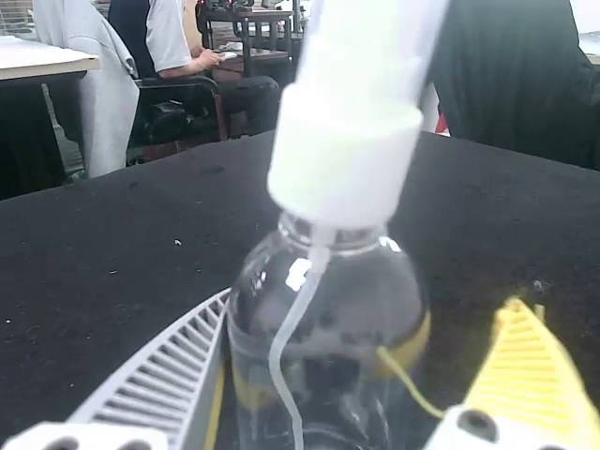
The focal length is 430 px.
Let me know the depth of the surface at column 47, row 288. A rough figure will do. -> approximately 25 centimetres
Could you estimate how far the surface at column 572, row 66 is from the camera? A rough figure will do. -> approximately 68 centimetres
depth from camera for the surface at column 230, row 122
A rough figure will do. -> approximately 173 centimetres
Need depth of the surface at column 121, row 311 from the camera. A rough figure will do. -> approximately 23 centimetres
